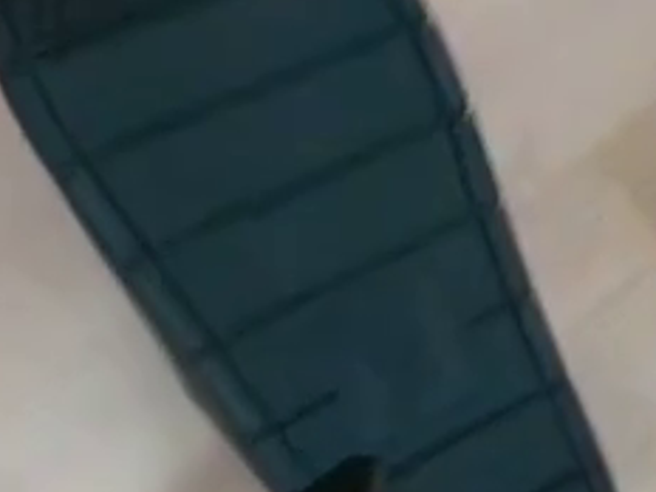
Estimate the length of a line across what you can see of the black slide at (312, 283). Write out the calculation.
Actual span ≈ 9.5 cm
Endpoints: (180, 369), (486, 171)
Span in pixels = √((486 - 180)² + (369 - 171)²) = 364 px
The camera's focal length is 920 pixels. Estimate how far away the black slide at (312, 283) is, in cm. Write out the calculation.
Distance from the camera = focal length · actual span / span in pixels = 920 · 9.5 / 364 = 24.0 cm
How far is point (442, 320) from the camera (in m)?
0.25
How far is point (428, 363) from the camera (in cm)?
24.7
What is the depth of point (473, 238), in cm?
24.8
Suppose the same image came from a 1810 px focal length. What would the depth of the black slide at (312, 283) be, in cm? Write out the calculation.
Distance from the camera = focal length · actual span / span in pixels = 1810 · 9.5 / 364 = 47.2 cm
